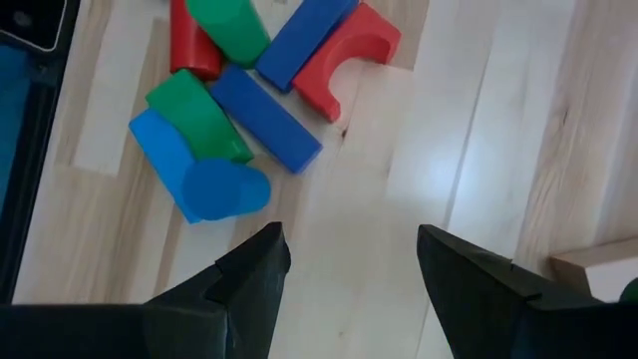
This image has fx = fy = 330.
**If the robot exchanged the positions of the small blue block at (240, 96) and the red curved block at (366, 38), would the red curved block at (366, 38) appear on the left or right of the small blue block at (240, 96)?**
left

**Suppose the picture is spun 180°: on which side of the small blue block at (240, 96) does the red curved block at (366, 38) land, right or left?**
left

